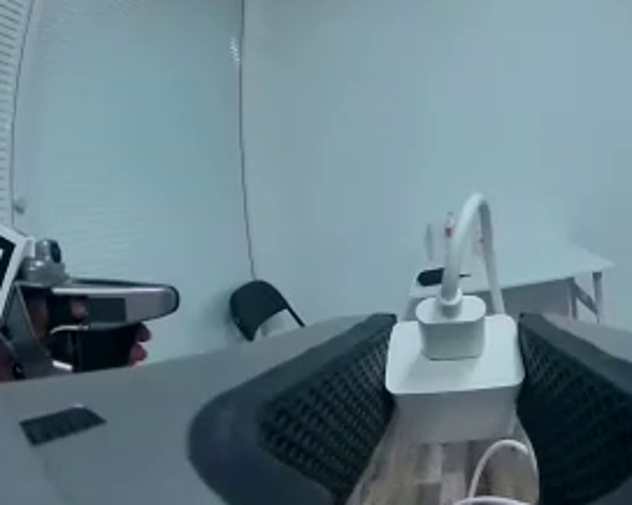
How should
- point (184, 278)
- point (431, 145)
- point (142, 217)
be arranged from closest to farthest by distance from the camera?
point (142, 217)
point (184, 278)
point (431, 145)

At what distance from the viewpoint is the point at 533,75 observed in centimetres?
146.4

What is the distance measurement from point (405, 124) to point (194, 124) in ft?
3.449

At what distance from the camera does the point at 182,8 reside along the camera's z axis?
1.357m

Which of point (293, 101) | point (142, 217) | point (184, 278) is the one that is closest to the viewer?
point (142, 217)

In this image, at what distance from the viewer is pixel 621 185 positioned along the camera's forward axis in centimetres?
139.9

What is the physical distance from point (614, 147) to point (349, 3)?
1807 millimetres

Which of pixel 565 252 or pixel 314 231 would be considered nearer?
pixel 565 252

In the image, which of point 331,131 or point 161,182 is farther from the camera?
point 331,131

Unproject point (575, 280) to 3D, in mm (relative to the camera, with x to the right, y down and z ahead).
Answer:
(1239, 217, 1467)

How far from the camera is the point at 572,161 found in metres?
1.480

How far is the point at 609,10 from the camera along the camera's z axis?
118.9 cm

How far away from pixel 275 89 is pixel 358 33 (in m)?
0.601

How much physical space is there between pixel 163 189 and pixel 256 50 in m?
1.042

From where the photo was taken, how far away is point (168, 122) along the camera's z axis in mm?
1406

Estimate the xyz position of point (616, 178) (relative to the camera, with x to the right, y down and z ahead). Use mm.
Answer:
(1588, -314, 1401)

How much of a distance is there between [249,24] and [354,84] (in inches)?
27.59

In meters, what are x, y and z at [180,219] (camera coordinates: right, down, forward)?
(-0.546, -0.111, 1.499)

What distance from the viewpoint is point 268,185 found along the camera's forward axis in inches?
82.01

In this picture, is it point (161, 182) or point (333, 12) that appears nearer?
point (161, 182)

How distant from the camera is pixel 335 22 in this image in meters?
1.827

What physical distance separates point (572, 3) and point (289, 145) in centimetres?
190.6

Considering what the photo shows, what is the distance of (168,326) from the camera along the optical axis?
4.708 ft
